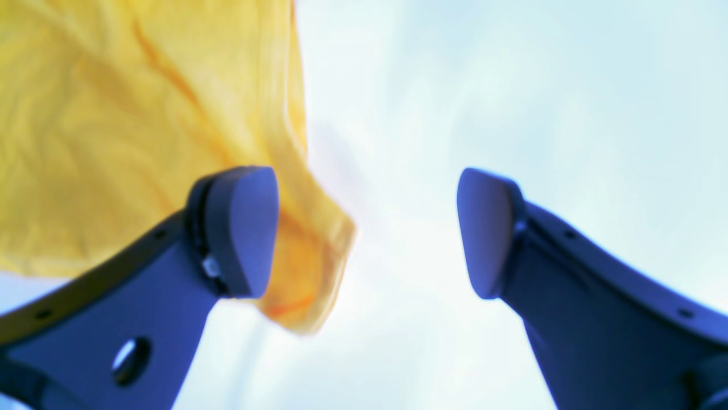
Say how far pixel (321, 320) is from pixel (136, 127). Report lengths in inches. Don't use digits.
Six inches
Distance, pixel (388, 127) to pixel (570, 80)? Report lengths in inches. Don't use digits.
Five inches
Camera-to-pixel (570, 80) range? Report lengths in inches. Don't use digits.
Eight inches
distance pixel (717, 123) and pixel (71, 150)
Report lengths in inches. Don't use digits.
Sixteen inches
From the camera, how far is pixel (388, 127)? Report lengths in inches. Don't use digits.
Eight inches
